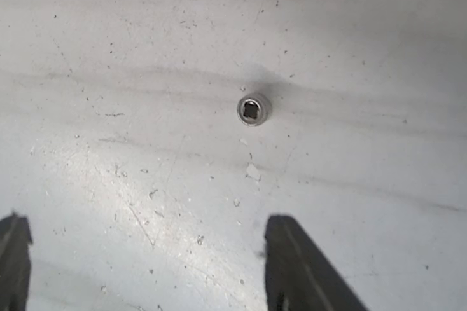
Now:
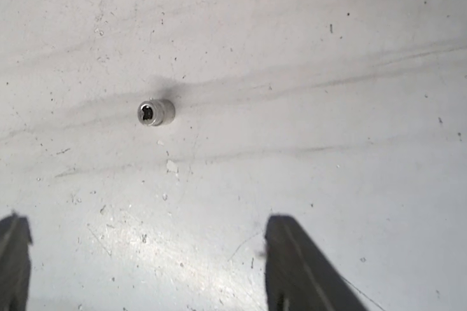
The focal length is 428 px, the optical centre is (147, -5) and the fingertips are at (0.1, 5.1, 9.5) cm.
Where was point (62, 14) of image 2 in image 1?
out of view
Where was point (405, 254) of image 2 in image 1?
out of view
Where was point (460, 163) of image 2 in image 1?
out of view
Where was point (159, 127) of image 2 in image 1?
[249, 125]
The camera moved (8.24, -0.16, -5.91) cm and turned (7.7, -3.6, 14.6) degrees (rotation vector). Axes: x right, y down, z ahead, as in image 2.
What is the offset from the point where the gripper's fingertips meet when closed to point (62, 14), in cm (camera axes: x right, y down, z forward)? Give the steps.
Match in image 1: out of view, so can't triangulate
Estimated depth ~ 34.4 cm
Right of the camera = (x - centre x) * depth / focal length = (62 - 147) * 34.4 / 428 = -6.8 cm
Down from the camera = (y - centre y) * depth / focal length = (14 - (-5)) * 34.4 / 428 = 1.5 cm
Offset = (right, down, depth) - fingertips = (-6.8, 1.5, 34.4) - (0.1, 5.1, 9.5) = (-6.9, -3.6, 24.9) cm
Between the fingers? no
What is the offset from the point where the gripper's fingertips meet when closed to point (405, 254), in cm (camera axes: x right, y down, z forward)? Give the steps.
Match in image 1: out of view, so can't triangulate
Estimated depth ~ 21.2 cm
Right of the camera ~ 12.8 cm
Down from the camera ~ 12.0 cm
Offset = (right, down, depth) - fingertips = (12.8, 12.0, 21.2) - (0.1, 5.1, 9.5) = (12.7, 6.9, 11.7) cm
Between the fingers? no
